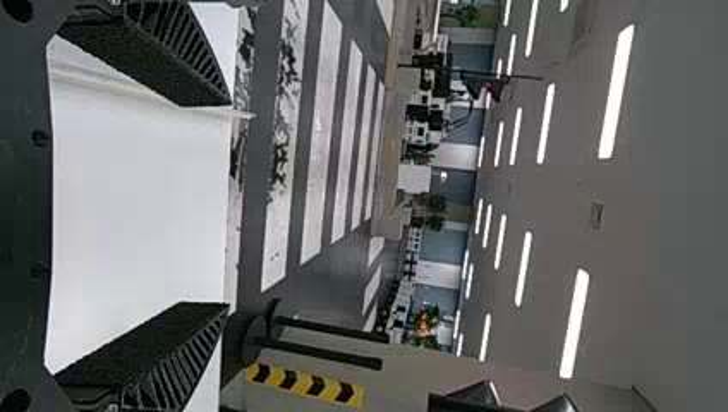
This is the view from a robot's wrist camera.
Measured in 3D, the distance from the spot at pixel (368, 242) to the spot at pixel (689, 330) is 15.8 feet.
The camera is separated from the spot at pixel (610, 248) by 11.1 feet.
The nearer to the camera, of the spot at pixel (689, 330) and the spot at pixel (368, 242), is the spot at pixel (689, 330).
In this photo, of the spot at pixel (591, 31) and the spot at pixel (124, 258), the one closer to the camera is the spot at pixel (124, 258).
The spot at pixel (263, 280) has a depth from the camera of 8.4 feet.
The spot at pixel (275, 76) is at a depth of 7.8 feet.
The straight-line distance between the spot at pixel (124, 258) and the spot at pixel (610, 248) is 12.8 feet.
